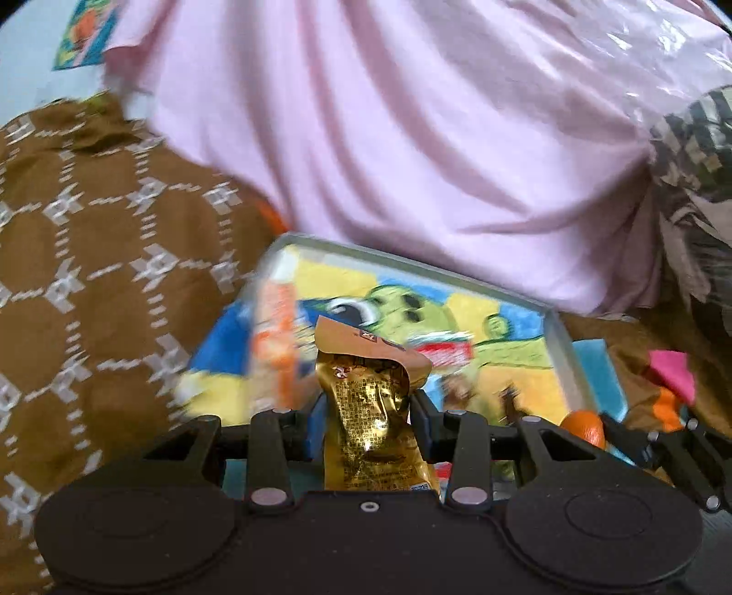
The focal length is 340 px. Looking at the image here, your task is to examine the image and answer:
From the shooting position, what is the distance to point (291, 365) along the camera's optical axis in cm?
23.5

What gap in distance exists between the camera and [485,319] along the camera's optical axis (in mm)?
390

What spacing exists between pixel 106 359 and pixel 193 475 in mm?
163

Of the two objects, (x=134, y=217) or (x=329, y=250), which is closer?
(x=134, y=217)

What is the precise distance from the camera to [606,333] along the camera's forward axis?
14.59 inches

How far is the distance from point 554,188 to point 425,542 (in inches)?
18.84

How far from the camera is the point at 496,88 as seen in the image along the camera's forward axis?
0.358m

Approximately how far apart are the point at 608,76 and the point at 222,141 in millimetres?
568

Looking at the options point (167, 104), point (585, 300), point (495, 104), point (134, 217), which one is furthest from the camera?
point (585, 300)

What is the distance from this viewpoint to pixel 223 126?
341 mm

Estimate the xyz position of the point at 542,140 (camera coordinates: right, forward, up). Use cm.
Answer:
(24.2, 39.0, 24.5)

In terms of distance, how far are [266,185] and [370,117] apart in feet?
0.489

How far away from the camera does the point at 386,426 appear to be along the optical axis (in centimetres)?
13.6

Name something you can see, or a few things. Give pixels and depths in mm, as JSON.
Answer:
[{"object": "gold foil snack packet", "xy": [366, 412], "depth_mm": 137}, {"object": "grey tray", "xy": [561, 348], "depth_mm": 361}]

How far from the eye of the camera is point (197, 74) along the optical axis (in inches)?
11.94

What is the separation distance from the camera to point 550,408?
310 millimetres

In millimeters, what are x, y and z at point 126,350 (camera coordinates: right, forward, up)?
(-153, 176, -22)

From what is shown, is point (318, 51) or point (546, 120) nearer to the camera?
point (318, 51)
